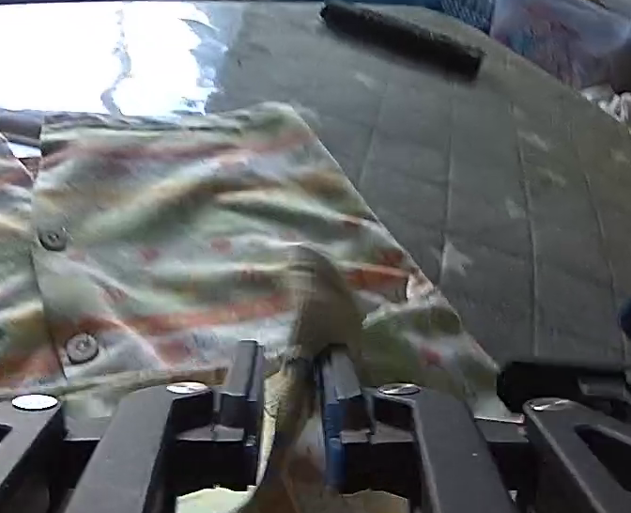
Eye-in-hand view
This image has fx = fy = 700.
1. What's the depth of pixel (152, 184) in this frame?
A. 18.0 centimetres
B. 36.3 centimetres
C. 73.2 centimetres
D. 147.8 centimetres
B.
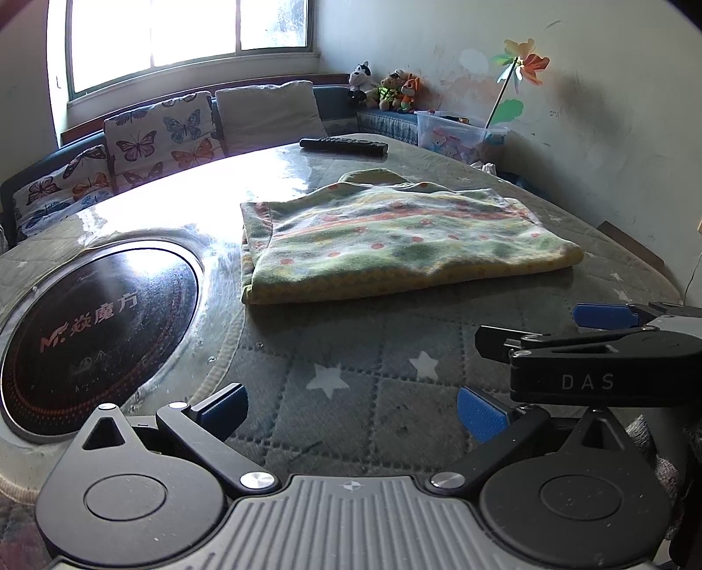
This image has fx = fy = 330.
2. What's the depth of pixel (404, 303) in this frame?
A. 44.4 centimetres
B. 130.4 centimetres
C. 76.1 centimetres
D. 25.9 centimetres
D.
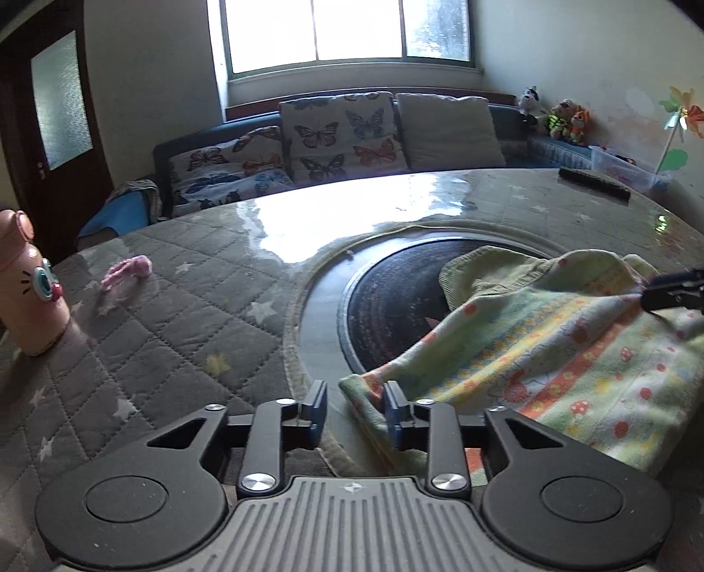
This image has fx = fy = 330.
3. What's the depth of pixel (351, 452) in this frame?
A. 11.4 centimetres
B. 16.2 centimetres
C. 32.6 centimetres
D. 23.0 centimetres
B.
